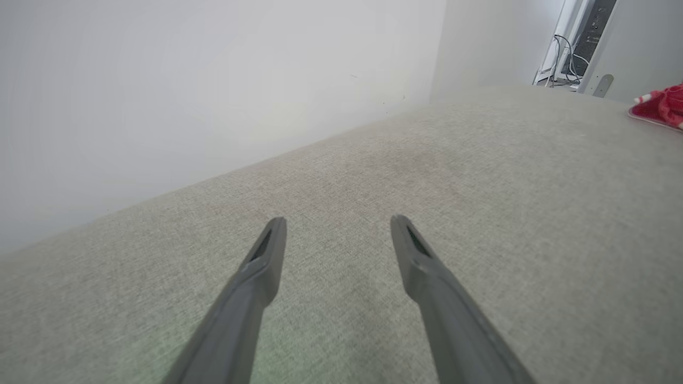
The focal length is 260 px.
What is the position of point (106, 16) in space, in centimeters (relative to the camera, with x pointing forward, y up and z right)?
(24.5, 15.9, -22.3)

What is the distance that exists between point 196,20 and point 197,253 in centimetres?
25.8

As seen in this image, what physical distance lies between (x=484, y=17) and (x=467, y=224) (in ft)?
2.223

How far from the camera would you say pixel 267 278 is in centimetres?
8.1

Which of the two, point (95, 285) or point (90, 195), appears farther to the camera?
point (90, 195)

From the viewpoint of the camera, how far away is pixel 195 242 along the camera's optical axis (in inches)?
8.65

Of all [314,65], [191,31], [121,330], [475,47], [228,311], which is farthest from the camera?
[475,47]

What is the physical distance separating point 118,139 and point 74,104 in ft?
0.165

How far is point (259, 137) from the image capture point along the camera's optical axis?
1.335ft

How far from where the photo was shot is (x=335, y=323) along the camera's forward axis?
16.0 cm

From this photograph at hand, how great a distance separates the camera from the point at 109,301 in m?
0.178

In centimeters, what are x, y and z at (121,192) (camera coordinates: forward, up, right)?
(31.6, -1.4, -26.3)

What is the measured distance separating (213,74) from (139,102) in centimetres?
8.9

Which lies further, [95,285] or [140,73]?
[140,73]

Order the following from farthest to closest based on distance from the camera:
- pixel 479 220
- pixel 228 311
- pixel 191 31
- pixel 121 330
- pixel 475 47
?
pixel 475 47
pixel 191 31
pixel 479 220
pixel 121 330
pixel 228 311

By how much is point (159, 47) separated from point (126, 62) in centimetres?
3.7

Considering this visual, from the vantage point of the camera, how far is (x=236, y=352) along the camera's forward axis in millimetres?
60

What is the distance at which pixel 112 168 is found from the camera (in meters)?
0.301

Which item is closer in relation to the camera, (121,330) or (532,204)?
(121,330)

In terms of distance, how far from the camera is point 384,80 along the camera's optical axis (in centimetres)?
53.2

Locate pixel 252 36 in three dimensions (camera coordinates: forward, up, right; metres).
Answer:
(0.341, 0.188, -0.110)

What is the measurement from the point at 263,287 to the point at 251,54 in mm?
349

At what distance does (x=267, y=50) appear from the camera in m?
0.361
